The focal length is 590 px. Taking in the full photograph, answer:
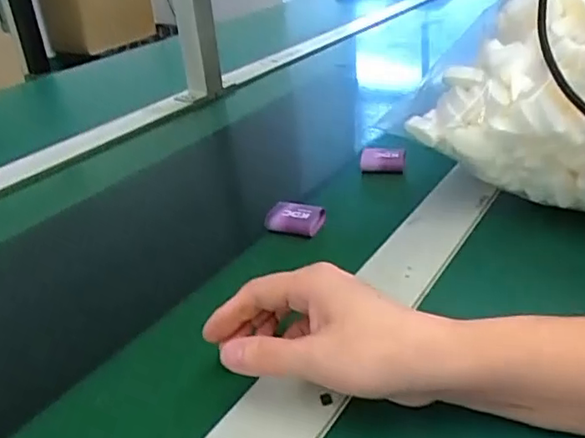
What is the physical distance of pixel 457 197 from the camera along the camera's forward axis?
0.505 metres

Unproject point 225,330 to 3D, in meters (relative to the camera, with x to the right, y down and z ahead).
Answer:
(-0.038, 0.063, 0.330)

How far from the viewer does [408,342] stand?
0.279 metres

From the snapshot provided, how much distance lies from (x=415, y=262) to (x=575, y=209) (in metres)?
0.133

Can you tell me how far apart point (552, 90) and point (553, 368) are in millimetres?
196

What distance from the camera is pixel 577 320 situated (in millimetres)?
289

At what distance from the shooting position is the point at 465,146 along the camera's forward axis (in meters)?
0.438

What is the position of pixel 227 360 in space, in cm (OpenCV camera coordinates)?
(-3.4, 7.4, 30.6)

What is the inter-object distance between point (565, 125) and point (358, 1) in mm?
1397

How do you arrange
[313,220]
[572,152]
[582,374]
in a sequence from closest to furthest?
[582,374], [572,152], [313,220]

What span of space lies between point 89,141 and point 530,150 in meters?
0.520

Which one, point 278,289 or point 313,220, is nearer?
point 278,289

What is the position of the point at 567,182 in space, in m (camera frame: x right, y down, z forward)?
(0.201, -0.027, 0.430)

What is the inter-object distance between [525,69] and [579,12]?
50 millimetres

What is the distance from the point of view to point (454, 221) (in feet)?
1.560

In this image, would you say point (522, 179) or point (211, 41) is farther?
point (211, 41)

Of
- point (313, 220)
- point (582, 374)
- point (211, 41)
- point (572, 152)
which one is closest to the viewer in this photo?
point (582, 374)

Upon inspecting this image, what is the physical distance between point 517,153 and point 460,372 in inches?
8.32

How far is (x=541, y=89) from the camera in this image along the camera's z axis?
38.8 centimetres

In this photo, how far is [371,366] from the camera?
279 millimetres

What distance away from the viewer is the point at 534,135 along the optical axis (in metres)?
0.411

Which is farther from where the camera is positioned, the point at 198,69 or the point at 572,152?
the point at 198,69

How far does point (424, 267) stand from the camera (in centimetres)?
41.9
